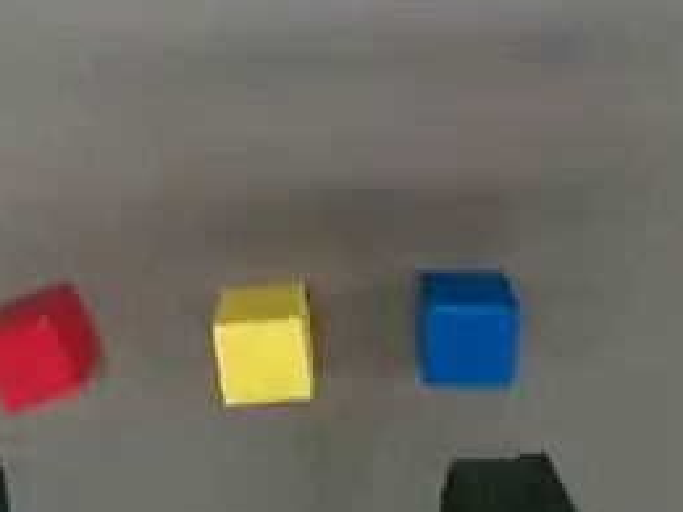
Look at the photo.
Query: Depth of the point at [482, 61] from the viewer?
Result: roughly 0.547 m
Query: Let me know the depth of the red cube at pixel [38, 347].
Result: roughly 0.553 m
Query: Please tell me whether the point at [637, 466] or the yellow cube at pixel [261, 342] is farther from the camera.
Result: the point at [637, 466]
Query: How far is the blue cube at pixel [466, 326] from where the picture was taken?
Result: roughly 0.551 m
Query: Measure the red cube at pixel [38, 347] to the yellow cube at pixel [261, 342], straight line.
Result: roughly 0.122 m
